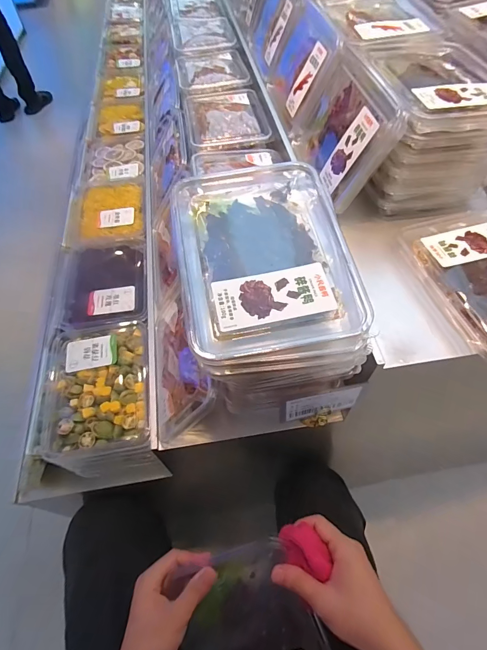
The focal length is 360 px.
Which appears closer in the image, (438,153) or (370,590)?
(370,590)

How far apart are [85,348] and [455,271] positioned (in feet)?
1.744

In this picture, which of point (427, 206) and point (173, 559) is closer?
point (173, 559)

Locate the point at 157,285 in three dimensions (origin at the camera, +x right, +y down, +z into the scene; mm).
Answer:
(-147, -67, 611)

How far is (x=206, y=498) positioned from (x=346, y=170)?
100.0 cm

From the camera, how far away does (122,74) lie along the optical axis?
120.8cm

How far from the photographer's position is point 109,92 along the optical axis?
1.105 meters

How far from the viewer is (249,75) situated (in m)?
0.765

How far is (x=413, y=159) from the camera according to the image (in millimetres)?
448

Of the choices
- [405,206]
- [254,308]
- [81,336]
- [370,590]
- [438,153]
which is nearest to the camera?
[254,308]

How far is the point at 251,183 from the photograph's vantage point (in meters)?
0.384

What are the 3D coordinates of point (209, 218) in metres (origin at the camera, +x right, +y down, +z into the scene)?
(-0.034, -0.108, 0.362)

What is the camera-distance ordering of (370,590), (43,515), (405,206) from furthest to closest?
(43,515) → (405,206) → (370,590)

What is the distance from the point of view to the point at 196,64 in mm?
817

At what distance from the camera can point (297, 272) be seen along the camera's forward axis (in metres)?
0.318

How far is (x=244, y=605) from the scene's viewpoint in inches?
16.13

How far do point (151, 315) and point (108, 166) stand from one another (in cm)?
52.3

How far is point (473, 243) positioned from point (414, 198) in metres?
0.104

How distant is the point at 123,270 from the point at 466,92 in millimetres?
575

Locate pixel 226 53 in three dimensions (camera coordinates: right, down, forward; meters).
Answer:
(-0.041, -0.643, 0.846)

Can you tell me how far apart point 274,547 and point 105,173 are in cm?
87.3

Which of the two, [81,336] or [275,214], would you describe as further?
[81,336]

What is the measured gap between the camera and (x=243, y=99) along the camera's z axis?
730 mm
